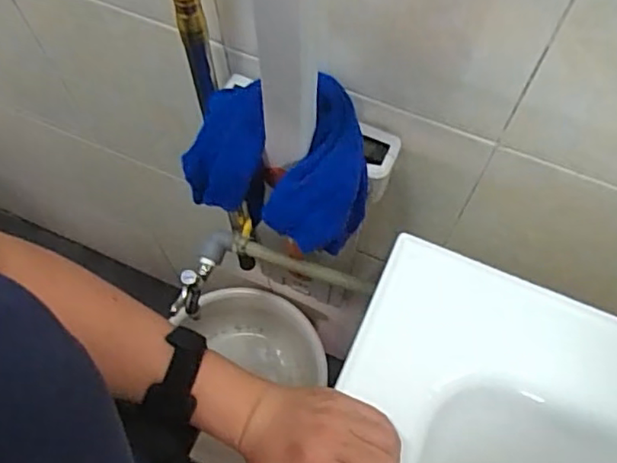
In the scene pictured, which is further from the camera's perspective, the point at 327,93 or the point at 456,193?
the point at 456,193

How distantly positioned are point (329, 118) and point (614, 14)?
20.6 cm

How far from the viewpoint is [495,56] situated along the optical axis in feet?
1.327

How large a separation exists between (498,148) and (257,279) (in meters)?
0.707

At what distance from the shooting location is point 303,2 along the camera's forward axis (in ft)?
1.421

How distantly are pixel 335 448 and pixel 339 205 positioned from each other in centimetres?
19.4

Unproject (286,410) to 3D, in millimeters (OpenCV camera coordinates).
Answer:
(-15, 126, 421)

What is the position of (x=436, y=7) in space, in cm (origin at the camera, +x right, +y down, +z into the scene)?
(8.4, -14.6, 39.1)

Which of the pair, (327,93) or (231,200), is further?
(231,200)

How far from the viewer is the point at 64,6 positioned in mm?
591

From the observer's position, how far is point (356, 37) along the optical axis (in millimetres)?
441

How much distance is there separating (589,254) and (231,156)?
354mm

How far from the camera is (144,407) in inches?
16.59

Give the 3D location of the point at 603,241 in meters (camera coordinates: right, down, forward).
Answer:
(0.271, 0.009, 0.550)

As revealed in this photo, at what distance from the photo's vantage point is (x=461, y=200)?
586 mm

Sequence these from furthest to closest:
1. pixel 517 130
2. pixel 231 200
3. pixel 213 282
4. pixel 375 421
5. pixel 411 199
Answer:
pixel 213 282
pixel 411 199
pixel 231 200
pixel 517 130
pixel 375 421

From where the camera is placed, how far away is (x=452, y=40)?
408 millimetres

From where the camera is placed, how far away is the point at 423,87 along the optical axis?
46.0 cm

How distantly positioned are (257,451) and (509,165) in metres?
0.307

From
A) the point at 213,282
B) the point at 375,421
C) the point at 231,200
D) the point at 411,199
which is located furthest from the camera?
the point at 213,282

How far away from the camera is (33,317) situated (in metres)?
0.276

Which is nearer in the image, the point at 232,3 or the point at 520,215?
the point at 232,3

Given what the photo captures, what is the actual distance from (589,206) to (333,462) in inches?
12.13
